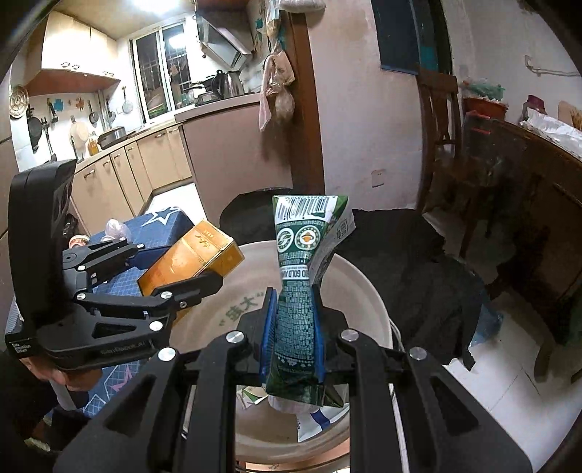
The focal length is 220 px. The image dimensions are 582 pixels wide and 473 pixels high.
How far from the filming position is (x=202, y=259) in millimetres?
154

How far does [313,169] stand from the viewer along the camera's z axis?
91.3 centimetres

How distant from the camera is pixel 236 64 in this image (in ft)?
4.664

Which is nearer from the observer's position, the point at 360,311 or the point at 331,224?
the point at 331,224

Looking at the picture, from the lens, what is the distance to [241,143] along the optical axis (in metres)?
1.013

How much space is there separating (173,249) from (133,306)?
80 mm

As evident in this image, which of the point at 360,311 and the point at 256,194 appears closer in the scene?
the point at 360,311

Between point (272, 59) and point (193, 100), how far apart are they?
2.302 meters

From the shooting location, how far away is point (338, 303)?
26.0 cm

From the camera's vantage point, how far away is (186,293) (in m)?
0.131

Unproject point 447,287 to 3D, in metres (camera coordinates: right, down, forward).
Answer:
(0.504, 0.153, 0.589)

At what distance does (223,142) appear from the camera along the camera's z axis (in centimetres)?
98.1

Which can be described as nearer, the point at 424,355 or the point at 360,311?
the point at 424,355

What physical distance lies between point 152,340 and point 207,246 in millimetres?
87

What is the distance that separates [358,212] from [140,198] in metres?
2.095

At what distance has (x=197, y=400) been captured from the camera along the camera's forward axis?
0.046 meters

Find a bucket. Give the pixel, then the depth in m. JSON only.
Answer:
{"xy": [367, 291], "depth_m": 0.210}

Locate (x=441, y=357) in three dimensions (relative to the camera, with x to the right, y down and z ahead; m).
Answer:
(0.500, 0.391, 0.553)
